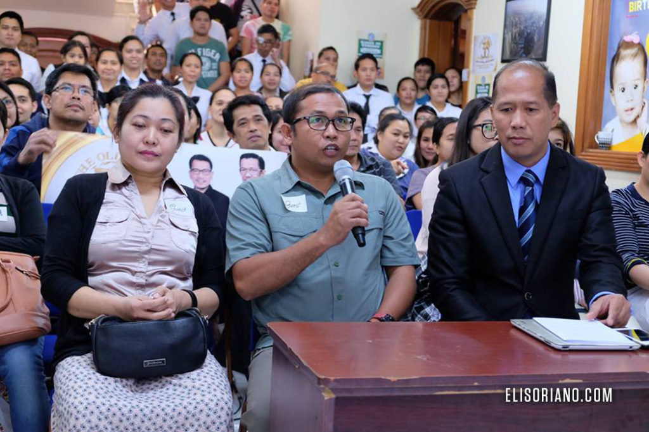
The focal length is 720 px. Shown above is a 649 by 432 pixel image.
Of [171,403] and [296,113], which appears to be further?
[296,113]

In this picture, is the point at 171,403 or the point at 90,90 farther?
the point at 90,90

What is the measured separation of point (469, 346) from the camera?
1.68m

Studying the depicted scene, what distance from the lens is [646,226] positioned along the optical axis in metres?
2.99

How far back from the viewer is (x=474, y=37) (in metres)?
7.86

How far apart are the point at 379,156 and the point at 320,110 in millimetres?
2122

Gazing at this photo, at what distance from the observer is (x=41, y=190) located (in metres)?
3.26

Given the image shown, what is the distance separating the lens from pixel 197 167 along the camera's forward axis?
140 inches

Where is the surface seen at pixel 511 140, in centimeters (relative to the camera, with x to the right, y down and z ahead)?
(58, -23, 223)

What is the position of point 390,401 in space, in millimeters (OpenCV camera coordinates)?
(131, 367, 1429)

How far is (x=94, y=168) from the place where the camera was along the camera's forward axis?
134 inches

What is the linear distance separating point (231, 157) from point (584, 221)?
1.91m

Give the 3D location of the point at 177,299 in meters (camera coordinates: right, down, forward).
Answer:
(-0.43, 0.25, 2.14)

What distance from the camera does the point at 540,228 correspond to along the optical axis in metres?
2.21

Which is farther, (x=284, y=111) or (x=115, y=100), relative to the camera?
(x=115, y=100)

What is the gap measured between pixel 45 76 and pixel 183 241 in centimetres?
508

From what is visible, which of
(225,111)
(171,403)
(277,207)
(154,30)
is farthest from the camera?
(154,30)

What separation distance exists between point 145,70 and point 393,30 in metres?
3.25

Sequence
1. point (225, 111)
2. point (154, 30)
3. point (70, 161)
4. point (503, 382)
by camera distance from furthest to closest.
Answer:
point (154, 30)
point (225, 111)
point (70, 161)
point (503, 382)

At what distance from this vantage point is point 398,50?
29.1 feet

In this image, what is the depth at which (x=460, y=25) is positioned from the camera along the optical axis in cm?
877

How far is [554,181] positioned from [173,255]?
121 cm

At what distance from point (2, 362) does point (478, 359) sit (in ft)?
4.85
